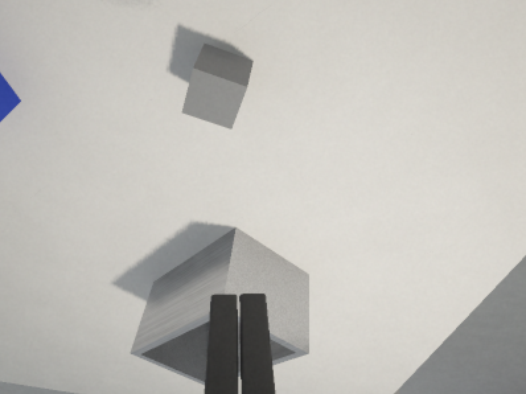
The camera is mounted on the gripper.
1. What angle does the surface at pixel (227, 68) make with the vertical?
Approximately 0 deg
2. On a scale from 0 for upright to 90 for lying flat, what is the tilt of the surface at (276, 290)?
Approximately 0 deg
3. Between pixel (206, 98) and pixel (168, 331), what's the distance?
Approximately 20.8 centimeters
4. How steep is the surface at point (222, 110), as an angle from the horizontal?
Approximately 0 deg
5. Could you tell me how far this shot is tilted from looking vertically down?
Approximately 46 deg
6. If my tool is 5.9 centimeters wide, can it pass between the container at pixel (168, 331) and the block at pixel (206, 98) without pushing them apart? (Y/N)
Y
